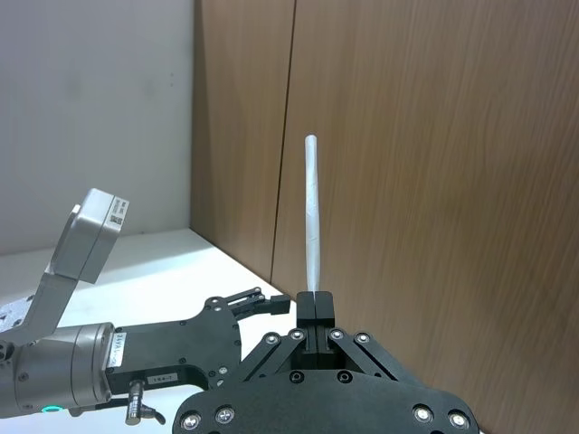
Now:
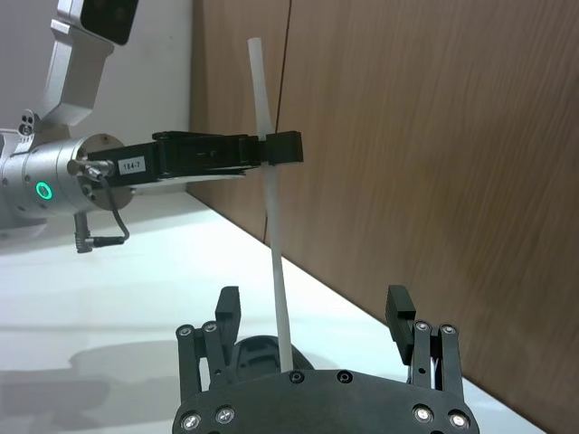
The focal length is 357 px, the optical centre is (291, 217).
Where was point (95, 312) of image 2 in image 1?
hidden
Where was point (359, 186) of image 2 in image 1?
[371, 226]
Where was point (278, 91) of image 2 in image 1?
[281, 126]
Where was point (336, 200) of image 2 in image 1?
[347, 239]
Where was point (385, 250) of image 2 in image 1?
[403, 294]
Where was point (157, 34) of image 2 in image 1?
[158, 71]
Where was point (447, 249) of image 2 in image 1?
[473, 295]
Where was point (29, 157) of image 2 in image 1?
moved
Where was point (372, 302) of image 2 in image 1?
[390, 351]
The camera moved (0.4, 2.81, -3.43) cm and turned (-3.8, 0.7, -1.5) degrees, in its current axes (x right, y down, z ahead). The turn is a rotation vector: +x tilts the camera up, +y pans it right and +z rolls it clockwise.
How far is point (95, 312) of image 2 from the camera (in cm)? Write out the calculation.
In image 1: hidden, so can't triangulate
Depth ≈ 49.0 cm
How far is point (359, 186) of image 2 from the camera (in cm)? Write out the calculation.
In image 1: (371, 226)
Lens distortion: small
With the camera's turn undone = (371, 226) rotated by (3.8, -0.7, 1.5) degrees = (367, 204)
Parallax in y = 204 − 186 = 18 px
Pixels from centre = 204 − 217 = -13 px
Depth = (focal length × move down − pixels from centre × move ahead) ÷ parallax = (357 × 2.81 − (-13) × (-3.43)) ÷ 18 = (1003.17 − 44.59) ÷ 18 = 958.58 ÷ 18 = 53.3 cm
